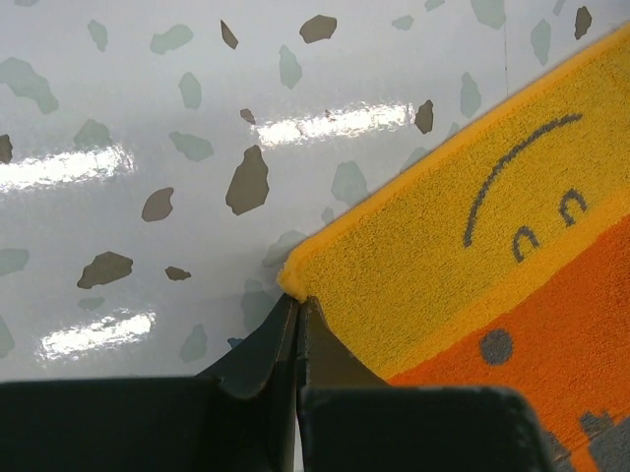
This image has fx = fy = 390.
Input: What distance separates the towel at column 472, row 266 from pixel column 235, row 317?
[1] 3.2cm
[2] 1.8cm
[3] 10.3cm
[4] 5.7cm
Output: 3
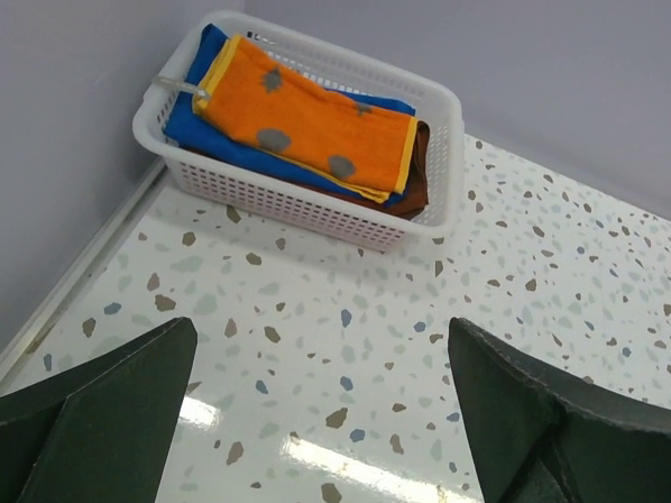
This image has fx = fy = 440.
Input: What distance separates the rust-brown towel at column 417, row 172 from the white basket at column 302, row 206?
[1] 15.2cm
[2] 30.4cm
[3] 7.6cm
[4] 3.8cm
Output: 1
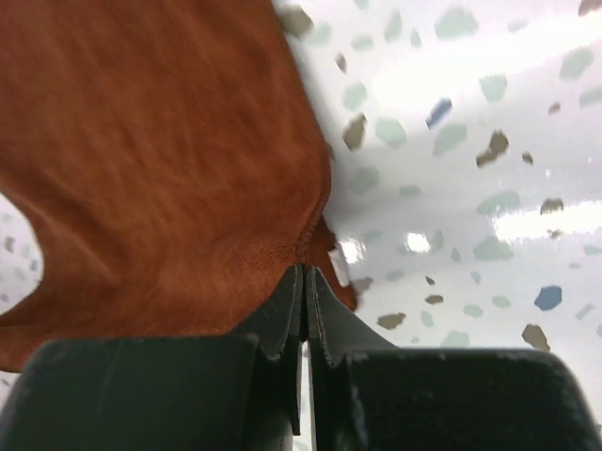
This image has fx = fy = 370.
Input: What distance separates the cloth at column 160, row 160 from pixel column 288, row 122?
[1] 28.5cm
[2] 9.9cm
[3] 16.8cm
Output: 2
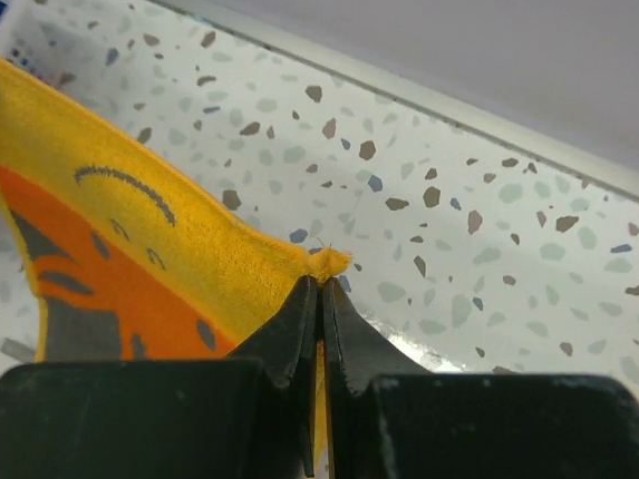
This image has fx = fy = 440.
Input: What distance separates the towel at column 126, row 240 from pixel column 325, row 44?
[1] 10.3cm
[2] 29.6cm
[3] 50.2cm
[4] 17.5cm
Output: 2
